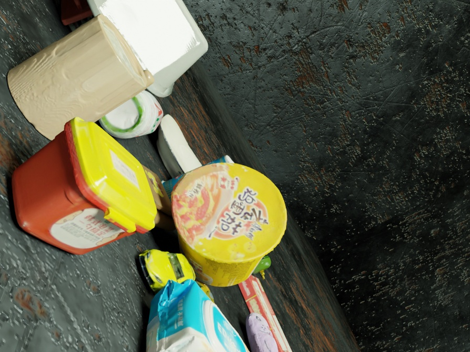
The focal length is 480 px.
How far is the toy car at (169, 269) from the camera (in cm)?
53.6
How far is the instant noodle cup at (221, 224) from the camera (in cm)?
61.0
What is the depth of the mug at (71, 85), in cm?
48.6
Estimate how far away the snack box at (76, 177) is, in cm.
37.2
